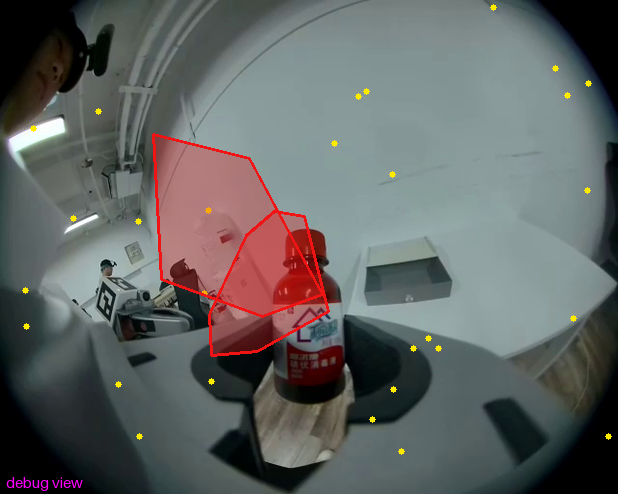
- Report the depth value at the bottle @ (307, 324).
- About 72 mm
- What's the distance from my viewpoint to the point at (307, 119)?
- About 578 mm
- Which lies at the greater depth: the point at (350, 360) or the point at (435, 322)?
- The point at (435, 322)
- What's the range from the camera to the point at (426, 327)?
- About 243 mm
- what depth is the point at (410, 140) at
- About 443 mm
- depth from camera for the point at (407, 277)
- About 412 mm
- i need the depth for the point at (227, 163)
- About 865 mm
